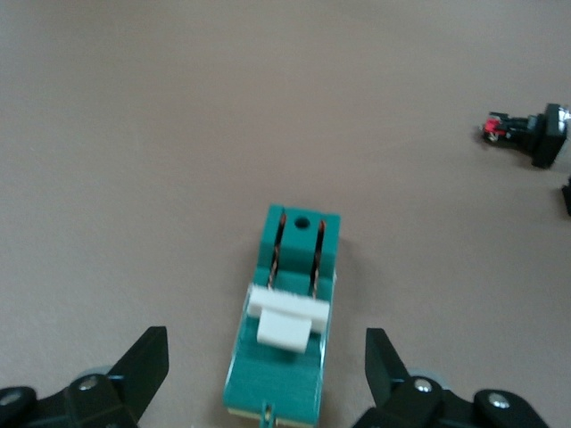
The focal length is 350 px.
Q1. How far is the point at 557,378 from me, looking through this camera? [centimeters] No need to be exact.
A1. roughly 19 centimeters

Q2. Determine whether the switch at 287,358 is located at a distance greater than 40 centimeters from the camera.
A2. no

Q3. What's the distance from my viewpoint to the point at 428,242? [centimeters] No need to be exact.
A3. roughly 24 centimeters

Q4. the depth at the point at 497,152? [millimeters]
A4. roughly 308 millimeters

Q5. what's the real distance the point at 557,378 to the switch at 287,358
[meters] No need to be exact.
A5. roughly 0.15 meters

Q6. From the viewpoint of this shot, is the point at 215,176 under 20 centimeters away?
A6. no

